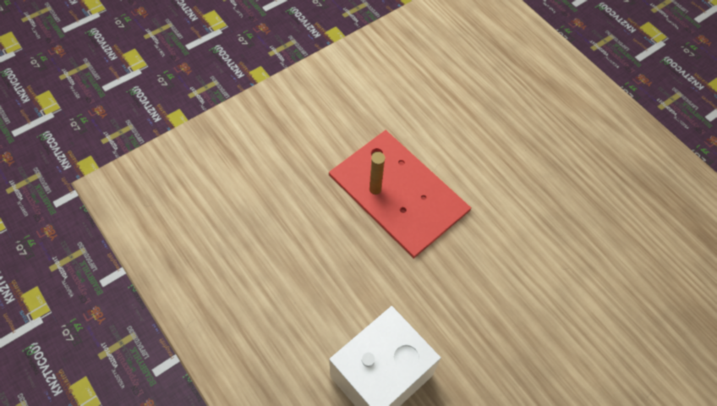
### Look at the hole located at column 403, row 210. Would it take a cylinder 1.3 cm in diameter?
no

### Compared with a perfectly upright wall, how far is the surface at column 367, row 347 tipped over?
roughly 90°

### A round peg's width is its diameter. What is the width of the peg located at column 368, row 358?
roughly 1.3 cm

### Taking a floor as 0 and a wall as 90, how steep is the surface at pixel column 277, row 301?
roughly 0°

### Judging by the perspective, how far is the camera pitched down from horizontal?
roughly 61°

